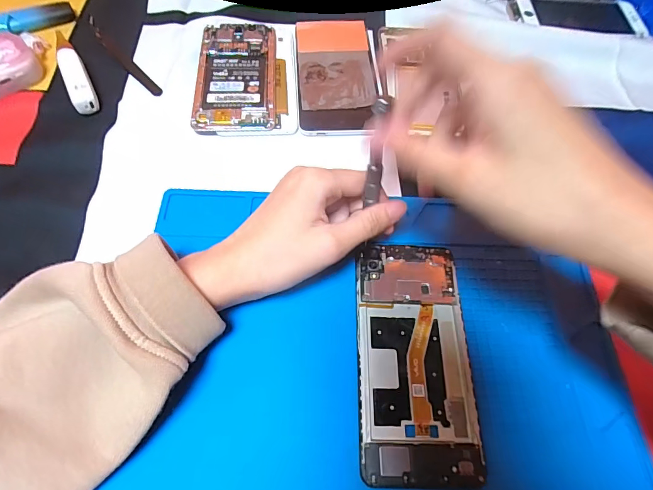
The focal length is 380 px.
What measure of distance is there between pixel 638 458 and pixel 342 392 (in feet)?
0.584

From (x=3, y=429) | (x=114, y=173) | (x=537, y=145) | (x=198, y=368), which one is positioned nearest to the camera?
(x=537, y=145)

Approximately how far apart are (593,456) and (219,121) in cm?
35.2

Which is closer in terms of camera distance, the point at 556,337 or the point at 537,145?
the point at 537,145

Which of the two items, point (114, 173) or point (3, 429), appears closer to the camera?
point (3, 429)

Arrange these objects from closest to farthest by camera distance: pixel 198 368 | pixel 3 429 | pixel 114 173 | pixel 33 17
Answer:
pixel 3 429 < pixel 198 368 < pixel 114 173 < pixel 33 17

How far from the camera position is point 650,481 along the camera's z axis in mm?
221

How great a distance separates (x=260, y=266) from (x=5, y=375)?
0.131 metres

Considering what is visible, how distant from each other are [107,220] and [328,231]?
0.191 metres

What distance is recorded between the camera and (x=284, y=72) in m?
0.370

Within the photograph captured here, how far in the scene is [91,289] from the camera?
19.4 cm

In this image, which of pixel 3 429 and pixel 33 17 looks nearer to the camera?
pixel 3 429

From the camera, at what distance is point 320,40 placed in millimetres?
385

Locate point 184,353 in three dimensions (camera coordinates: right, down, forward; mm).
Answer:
(-78, 59, 210)

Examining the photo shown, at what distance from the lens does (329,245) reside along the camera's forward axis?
0.227 metres

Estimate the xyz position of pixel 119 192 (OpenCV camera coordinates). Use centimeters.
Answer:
(-17.2, -4.4, 32.0)

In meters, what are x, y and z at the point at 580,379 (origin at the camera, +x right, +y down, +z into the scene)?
(0.165, 0.087, 0.249)

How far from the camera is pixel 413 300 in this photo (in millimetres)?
262

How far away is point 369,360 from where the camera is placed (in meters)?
0.244

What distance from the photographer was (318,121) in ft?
1.116

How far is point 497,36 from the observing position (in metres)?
0.426

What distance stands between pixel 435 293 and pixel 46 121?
35.2 centimetres

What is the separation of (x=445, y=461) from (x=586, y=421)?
9.6 centimetres
